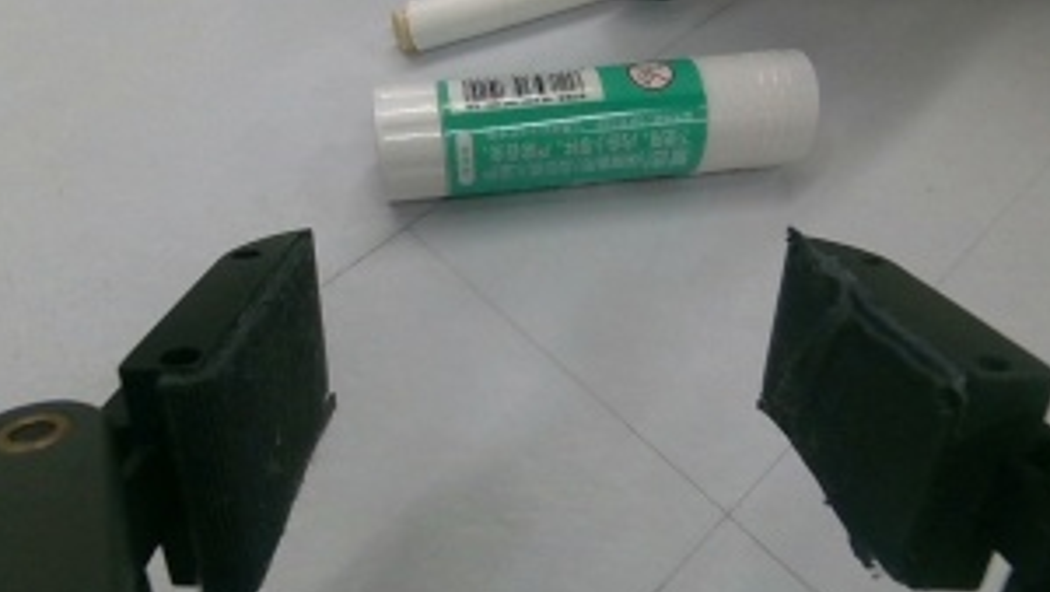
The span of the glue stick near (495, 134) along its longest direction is 0.094m.
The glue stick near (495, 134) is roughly 0.023m across.
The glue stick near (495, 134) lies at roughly 0.159m from the camera.
